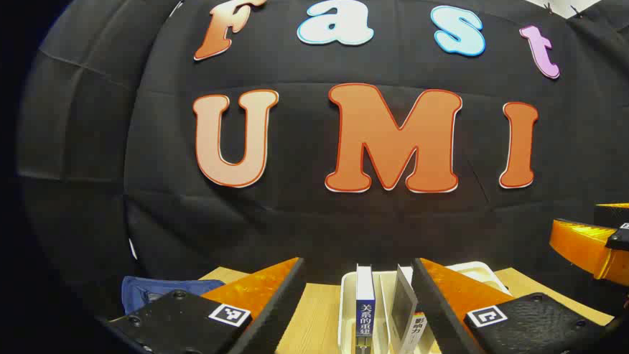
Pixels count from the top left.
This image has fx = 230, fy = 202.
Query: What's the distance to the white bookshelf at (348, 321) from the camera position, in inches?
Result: Around 20.1 inches.
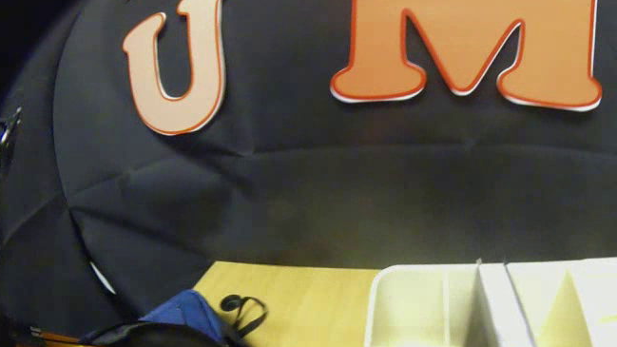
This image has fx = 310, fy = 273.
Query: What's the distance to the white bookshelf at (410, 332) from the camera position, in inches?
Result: Around 14.2 inches.
